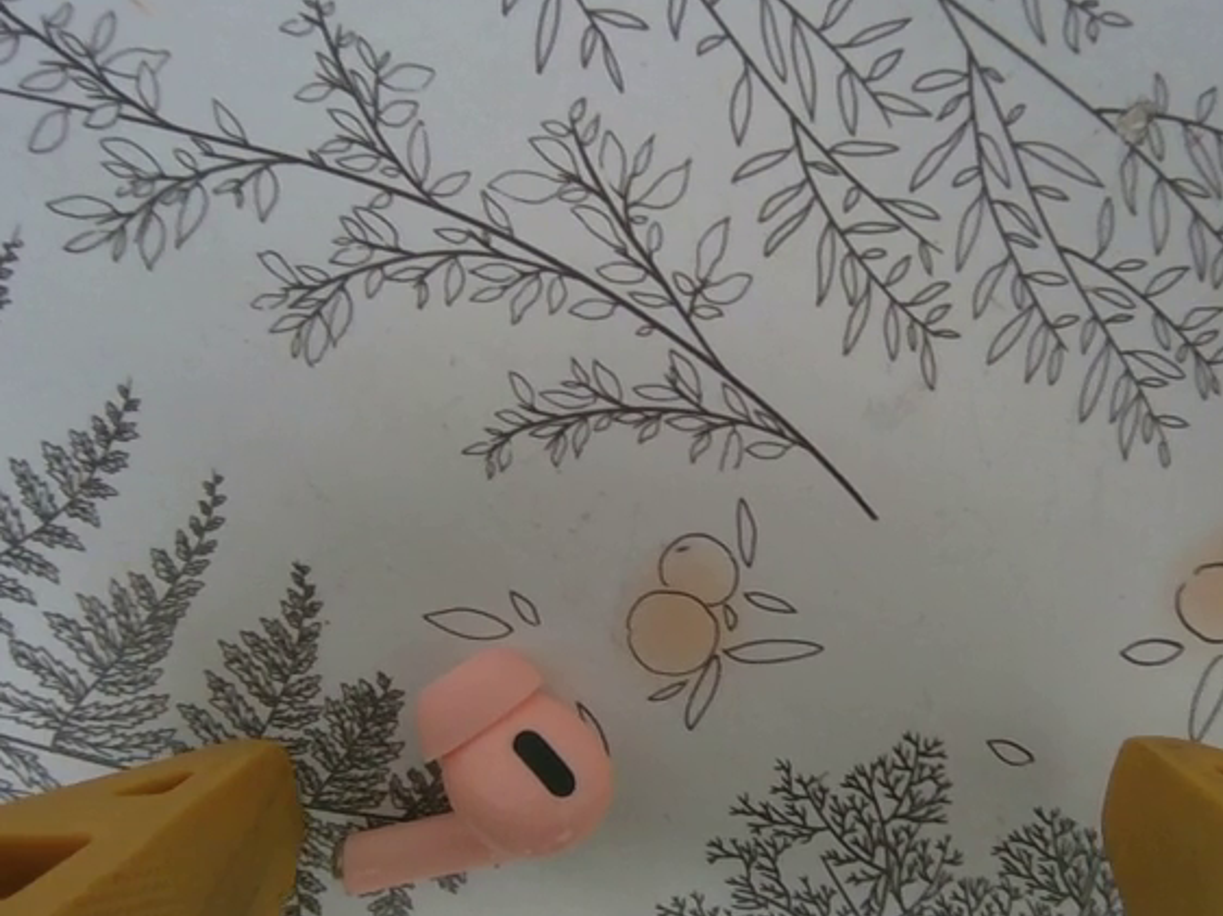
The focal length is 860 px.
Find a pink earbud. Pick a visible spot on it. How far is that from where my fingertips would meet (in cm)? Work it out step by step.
Where the fingertips would meet: at (703, 785), depth ≈ 9.4 cm
Pink earbud: at (525, 766), depth ≈ 8.2 cm
Forward = object depth - fingertip depth = 8.2 - 9.4 = -1.2 cm
Right of the fingertips ≈ -1.7 cm
Down from the fingertips ≈ -0.6 cm
Distance = √(forward² + right² + down²) = √((-1.2)² + (-1.7)² + (-0.6)²) = 2.2 cm
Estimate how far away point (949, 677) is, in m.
0.096
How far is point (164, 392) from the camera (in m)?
0.089
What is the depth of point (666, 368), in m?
0.091
